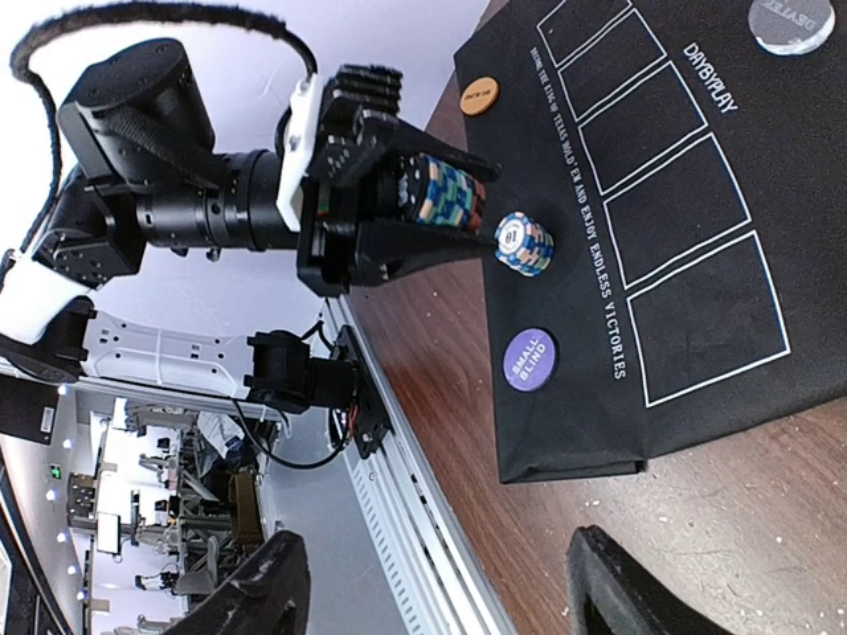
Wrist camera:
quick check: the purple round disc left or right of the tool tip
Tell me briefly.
To reach the purple round disc, the hand has to go right.
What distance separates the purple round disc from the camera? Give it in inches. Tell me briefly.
In camera coordinates, the purple round disc has a depth of 12.7 inches.
